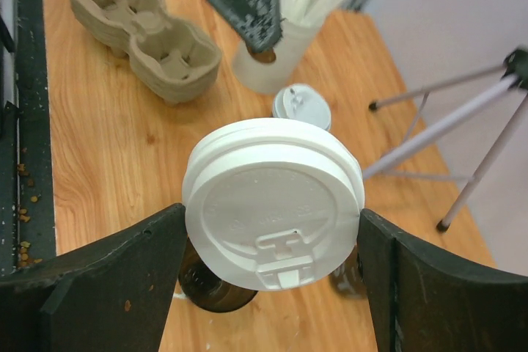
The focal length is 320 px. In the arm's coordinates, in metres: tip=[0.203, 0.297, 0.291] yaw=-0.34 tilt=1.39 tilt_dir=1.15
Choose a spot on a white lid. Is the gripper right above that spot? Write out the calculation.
White lid: at (274, 201)
Where the gripper would land: (271, 212)
Error right in the image ≈ -0.006 m
Error up in the image ≈ -0.003 m
Image right, in the arm's axes = (cos(yaw), sin(yaw)) = (cos(-0.34), sin(-0.34)) = (0.943, -0.333)
Image up, in the arm's axes = (-sin(yaw), cos(yaw)) = (0.333, 0.943)
Move = error right × image right + error up × image up = -0.006 × (0.943, -0.333) + (-0.003) × (0.333, 0.943) = (-0.007, -0.001) m
Goal = tip + move = (0.203, 0.297) + (-0.007, -0.001) = (0.196, 0.296) m
Distance to move = √((-0.007)² + (-0.001)²) = 0.007 m
Lined up (within 0.02 m)? 0.007 < 0.02, so yes
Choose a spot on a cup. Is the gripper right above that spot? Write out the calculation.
Cup: at (264, 70)
Where the gripper would land: (271, 212)
Error right in the image ≈ 0.069 m (measured parallel to the ground, though from here the point appears left of the landing spot)
Error up in the image ≈ 0.334 m
Image right, in the arm's axes = (cos(yaw), sin(yaw)) = (cos(-0.34), sin(-0.34)) = (0.943, -0.333)
Image up, in the arm's axes = (-sin(yaw), cos(yaw)) = (0.333, 0.943)
Move = error right × image right + error up × image up = 0.069 × (0.943, -0.333) + 0.334 × (0.333, 0.943) = (0.176, 0.292) m
Goal = tip + move = (0.203, 0.297) + (0.176, 0.292) = (0.379, 0.589) m
Distance to move = √(0.176² + 0.292²) = 0.341 m
Lined up (within 0.02 m)? 0.341 ≥ 0.02, so no
